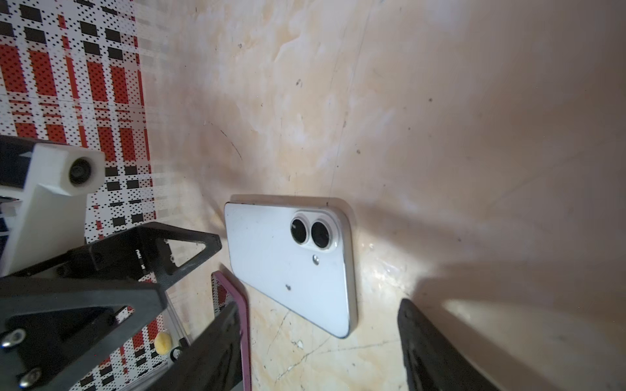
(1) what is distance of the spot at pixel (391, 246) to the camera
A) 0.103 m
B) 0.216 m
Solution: A
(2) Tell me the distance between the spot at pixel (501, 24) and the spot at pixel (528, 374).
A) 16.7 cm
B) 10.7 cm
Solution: B
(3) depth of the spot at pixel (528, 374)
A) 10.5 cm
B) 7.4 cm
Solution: B
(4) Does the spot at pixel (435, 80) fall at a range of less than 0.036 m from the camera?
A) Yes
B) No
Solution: B
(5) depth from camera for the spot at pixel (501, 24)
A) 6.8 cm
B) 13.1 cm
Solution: A
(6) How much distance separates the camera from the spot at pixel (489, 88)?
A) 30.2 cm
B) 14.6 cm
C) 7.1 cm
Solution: C
